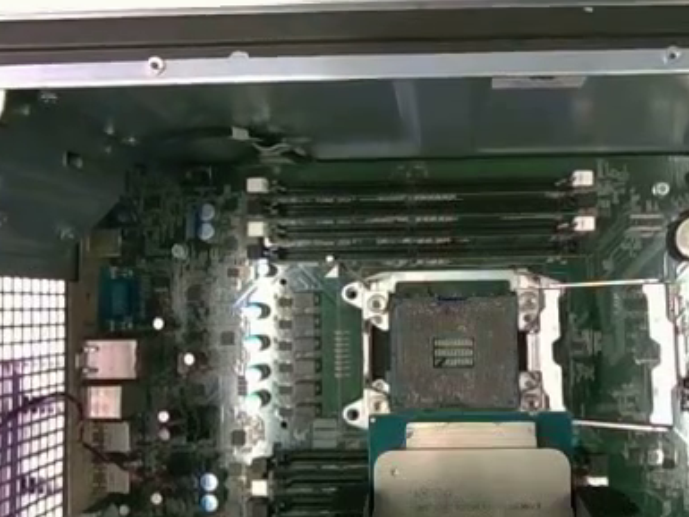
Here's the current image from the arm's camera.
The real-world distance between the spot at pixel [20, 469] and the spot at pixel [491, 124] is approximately 22.3 centimeters.
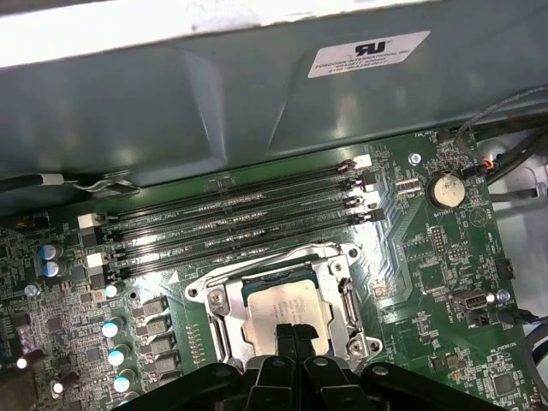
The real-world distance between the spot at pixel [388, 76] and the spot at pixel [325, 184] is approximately 9.3 centimeters.
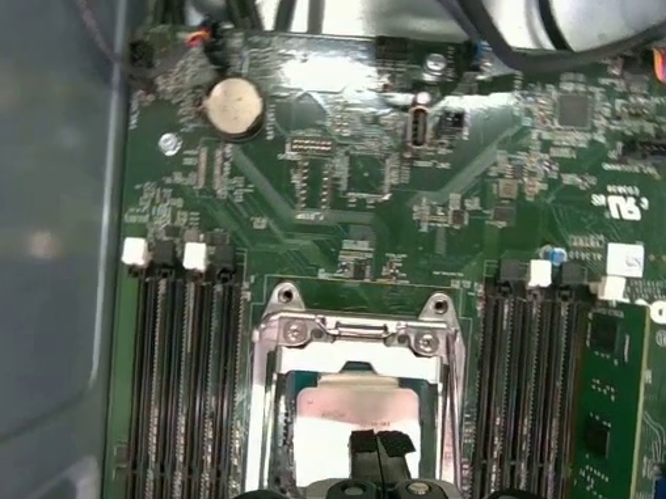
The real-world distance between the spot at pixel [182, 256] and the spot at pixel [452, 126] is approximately 10.6 centimeters.
